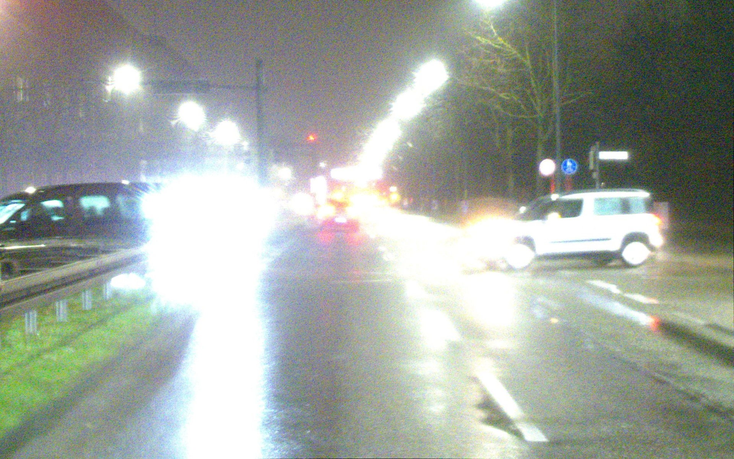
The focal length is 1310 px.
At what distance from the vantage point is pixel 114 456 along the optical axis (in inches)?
316

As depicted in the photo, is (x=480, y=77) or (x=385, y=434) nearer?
(x=385, y=434)

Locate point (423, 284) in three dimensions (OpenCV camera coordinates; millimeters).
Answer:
(1039, 1033, 23070)

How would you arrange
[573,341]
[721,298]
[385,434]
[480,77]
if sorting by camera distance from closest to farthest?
[385,434], [573,341], [721,298], [480,77]

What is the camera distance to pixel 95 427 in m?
8.98

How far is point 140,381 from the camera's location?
11250 millimetres

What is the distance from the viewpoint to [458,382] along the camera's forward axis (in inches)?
442

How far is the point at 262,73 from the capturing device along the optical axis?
41881 mm

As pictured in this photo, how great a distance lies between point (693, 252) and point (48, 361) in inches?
779

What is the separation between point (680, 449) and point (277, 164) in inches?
1357

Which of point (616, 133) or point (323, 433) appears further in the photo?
point (616, 133)

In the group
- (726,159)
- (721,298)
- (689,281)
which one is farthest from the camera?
(726,159)

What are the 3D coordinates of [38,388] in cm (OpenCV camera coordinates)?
(-235, 117, 942)

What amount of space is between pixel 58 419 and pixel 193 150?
33559 millimetres

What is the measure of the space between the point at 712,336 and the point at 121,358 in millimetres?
7102

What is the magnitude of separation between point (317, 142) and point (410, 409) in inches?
1295

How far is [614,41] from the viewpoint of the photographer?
55.4 m

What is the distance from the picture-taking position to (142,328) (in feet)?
45.2

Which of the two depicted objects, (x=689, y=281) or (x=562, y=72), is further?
(x=562, y=72)

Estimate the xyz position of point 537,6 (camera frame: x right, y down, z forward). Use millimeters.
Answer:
(7387, -9252, 55910)

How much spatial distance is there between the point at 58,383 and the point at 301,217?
32.7m

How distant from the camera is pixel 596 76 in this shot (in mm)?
56142

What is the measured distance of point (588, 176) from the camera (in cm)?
5264
